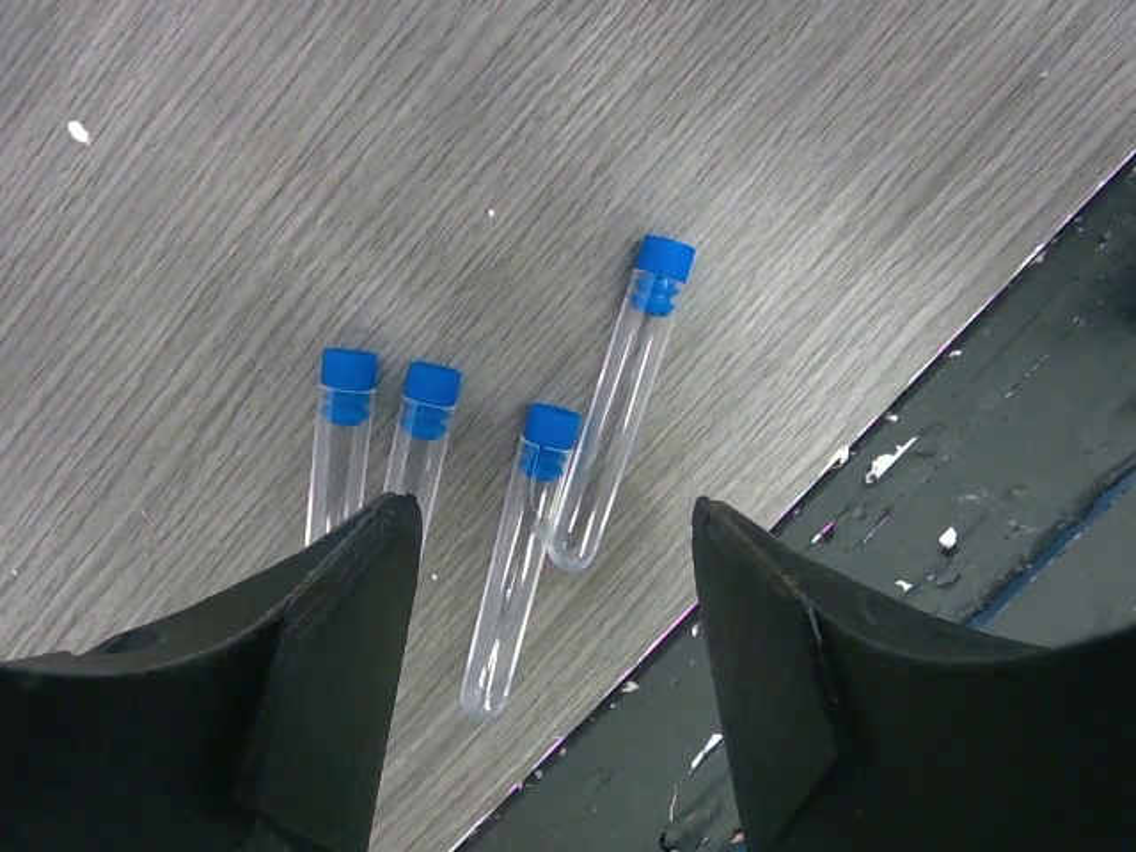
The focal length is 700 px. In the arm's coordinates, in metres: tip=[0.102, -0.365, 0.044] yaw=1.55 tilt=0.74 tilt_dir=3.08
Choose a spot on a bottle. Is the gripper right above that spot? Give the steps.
Bottle: pixel (590, 489)
Where the gripper would land: (550, 485)
Gap right in the picture ≈ 0.010 m
Gap up in the picture ≈ -0.001 m
Picture right, in the arm's axes = (cos(yaw), sin(yaw)) = (cos(1.55), sin(1.55)) = (0.021, 1.000)
Picture up, in the arm's axes = (-sin(yaw), cos(yaw)) = (-1.000, 0.021)
Move = gap right × picture right + gap up × picture up = 0.010 × (0.021, 1.000) + (-0.001) × (-1.000, 0.021) = (0.001, 0.010) m
Target = tip + move = (0.102, -0.365) + (0.001, 0.010) = (0.103, -0.355) m
Distance to move = √(0.001² + 0.010²) = 0.010 m
Lined up (within 0.02 m)? 0.010 < 0.02, so yes
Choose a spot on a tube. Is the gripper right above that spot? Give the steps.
Tube: pixel (348, 371)
Where the gripper would land: (550, 485)
Gap right in the picture ≈ -0.047 m
Gap up in the picture ≈ 0.030 m
Picture right, in the arm's axes = (cos(yaw), sin(yaw)) = (cos(1.55), sin(1.55)) = (0.021, 1.000)
Picture up, in the arm's axes = (-sin(yaw), cos(yaw)) = (-1.000, 0.021)
Move = gap right × picture right + gap up × picture up = -0.047 × (0.021, 1.000) + 0.030 × (-1.000, 0.021) = (-0.031, -0.046) m
Target = tip + move = (0.102, -0.365) + (-0.031, -0.046) = (0.071, -0.411) m
Distance to move = √((-0.031)² + (-0.046)²) = 0.055 m
Lined up (within 0.02 m)? 0.055 ≥ 0.02, so no
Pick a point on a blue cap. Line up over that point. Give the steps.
Blue cap: pixel (668, 258)
Where the gripper would land: (550, 485)
Gap right in the picture ≈ 0.026 m
Gap up in the picture ≈ 0.056 m
Picture right, in the arm's axes = (cos(yaw), sin(yaw)) = (cos(1.55), sin(1.55)) = (0.021, 1.000)
Picture up, in the arm's axes = (-sin(yaw), cos(yaw)) = (-1.000, 0.021)
Move = gap right × picture right + gap up × picture up = 0.026 × (0.021, 1.000) + 0.056 × (-1.000, 0.021) = (-0.055, 0.027) m
Target = tip + move = (0.102, -0.365) + (-0.055, 0.027) = (0.047, -0.338) m
Distance to move = √((-0.055)² + 0.027²) = 0.061 m
Lined up to begin with (within 0.02 m)? 0.061 ≥ 0.02, so no
